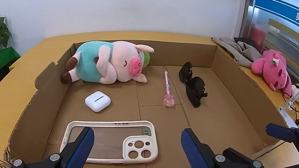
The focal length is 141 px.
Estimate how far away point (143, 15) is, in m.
0.714
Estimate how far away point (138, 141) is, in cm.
21.2
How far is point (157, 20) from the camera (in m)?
0.736
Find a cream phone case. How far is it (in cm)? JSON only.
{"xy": [113, 141], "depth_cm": 21.2}
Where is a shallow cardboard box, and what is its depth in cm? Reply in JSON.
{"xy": [237, 88], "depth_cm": 29.8}
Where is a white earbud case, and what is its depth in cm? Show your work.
Pixel: (97, 101)
Endpoints: (88, 107), (106, 95)
Size in pixels = sqrt((106 - 88)^2 + (107 - 95)^2) = 22 px
True size: about 4.1 cm
Distance from the camera = focal length * true size / size in pixels = 141 * 4.1 / 22 = 26.3 cm
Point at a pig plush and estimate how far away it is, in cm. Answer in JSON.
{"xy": [108, 65], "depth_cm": 28.7}
